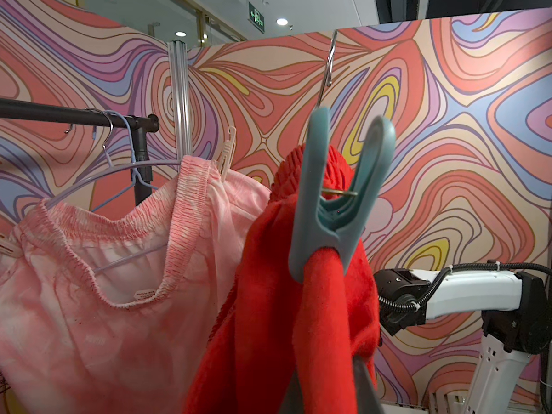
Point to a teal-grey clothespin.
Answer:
[337,205]

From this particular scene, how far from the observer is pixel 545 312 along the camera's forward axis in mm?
439

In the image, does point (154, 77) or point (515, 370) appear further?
point (154, 77)

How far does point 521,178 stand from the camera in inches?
25.72

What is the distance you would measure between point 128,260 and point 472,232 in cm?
73.9

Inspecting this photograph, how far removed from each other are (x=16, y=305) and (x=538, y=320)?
2.441ft

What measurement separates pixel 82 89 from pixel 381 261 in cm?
79.5

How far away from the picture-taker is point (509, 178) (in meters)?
0.66

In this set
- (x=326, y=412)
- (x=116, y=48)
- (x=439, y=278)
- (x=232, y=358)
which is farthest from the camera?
(x=116, y=48)

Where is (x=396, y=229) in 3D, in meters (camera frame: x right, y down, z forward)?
(0.324, 0.057, 0.779)

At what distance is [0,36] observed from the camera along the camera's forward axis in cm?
61.5

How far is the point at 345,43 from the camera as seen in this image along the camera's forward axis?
2.449ft

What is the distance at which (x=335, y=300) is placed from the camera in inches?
3.13

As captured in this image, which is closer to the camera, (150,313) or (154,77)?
(150,313)

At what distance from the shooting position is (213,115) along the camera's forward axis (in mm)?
940

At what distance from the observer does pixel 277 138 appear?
2.836ft

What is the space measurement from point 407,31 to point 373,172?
2.544 ft

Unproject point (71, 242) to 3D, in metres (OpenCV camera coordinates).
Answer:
(-0.270, 0.045, 0.472)
